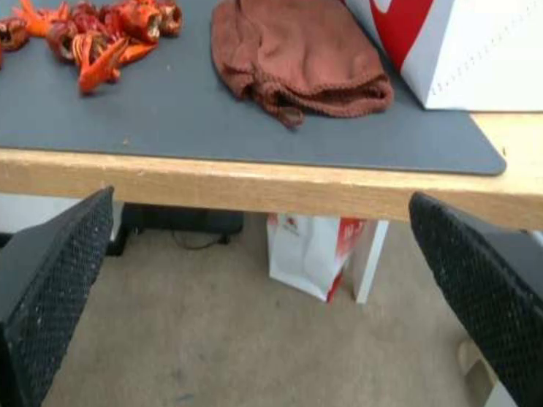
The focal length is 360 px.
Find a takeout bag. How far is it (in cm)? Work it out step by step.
Location: (310, 247)
Edge pixels: (268, 227), (347, 262)
Size in pixels = sqrt((347 - 268)**2 + (262 - 227)**2) = 86 px
Physical size ~ 25.3 cm
Depth = focal length * physical size / size in pixels = 360 * 25.3 / 86 = 105.9 cm
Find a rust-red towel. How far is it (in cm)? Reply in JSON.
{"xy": [295, 53], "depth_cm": 33.4}
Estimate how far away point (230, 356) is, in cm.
101.8
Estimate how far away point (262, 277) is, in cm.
119.9
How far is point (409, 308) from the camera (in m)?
1.118
